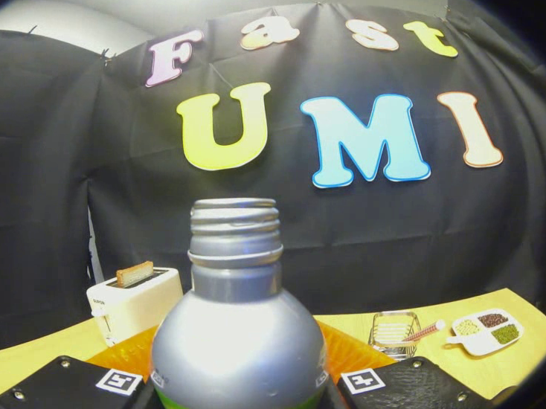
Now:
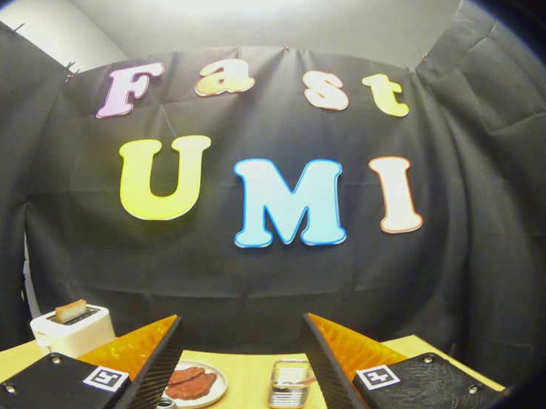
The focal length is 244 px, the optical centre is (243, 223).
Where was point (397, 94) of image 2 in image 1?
[440, 38]
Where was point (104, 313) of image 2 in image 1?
[172, 274]
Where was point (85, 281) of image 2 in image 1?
[154, 248]
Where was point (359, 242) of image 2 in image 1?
[444, 178]
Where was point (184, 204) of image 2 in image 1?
[253, 148]
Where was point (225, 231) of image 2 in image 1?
[301, 173]
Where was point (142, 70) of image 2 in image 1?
[181, 39]
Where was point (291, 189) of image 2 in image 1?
[365, 124]
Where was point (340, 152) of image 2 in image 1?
[405, 88]
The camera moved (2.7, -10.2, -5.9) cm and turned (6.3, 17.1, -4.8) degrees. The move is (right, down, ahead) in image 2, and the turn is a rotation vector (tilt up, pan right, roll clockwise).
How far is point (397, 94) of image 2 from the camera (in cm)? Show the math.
Same point in image 1: (440, 38)
Lens distortion: too large to triangulate
Depth by eye ≈ 75.9 cm
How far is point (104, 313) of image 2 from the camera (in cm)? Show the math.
Same point in image 1: (172, 274)
Lens distortion: too large to triangulate
Depth by eye ≈ 49.0 cm
